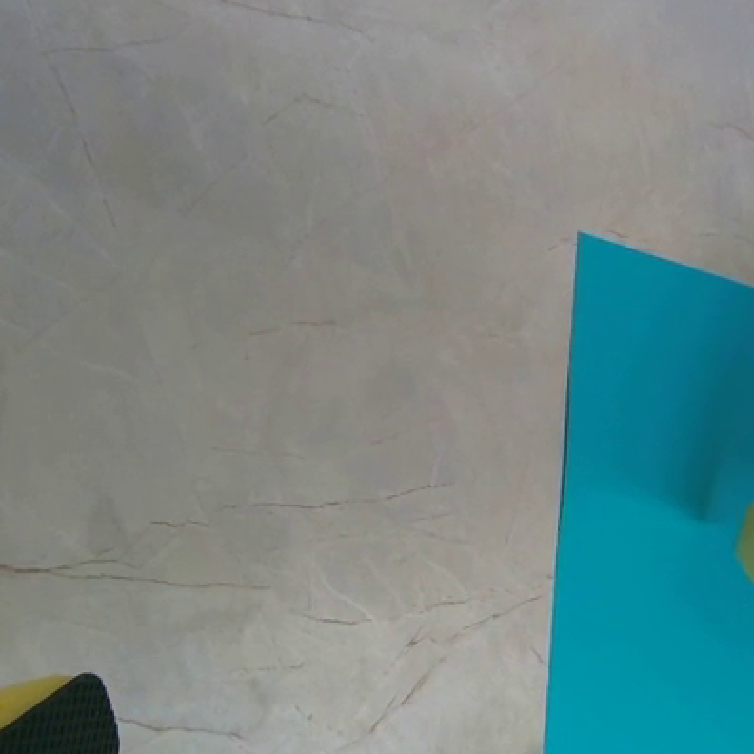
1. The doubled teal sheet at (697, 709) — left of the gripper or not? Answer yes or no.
No
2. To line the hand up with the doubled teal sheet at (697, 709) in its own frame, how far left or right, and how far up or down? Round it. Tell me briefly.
Go 7 centimeters to the right and 10 centimeters down.
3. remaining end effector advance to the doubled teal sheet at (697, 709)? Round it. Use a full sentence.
Only counting the approach direction, the doubled teal sheet at (697, 709) is forward of the fingertip plane by 9 centimeters.
